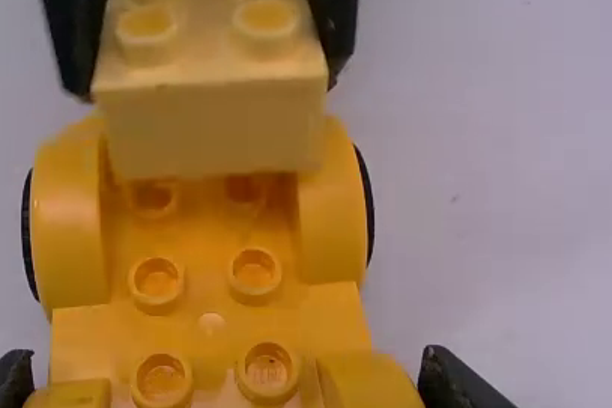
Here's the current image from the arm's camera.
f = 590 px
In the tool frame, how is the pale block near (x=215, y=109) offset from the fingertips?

0.003 metres left, 0.043 metres up, 0.009 metres forward.

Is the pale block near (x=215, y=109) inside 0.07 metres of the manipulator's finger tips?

Yes.

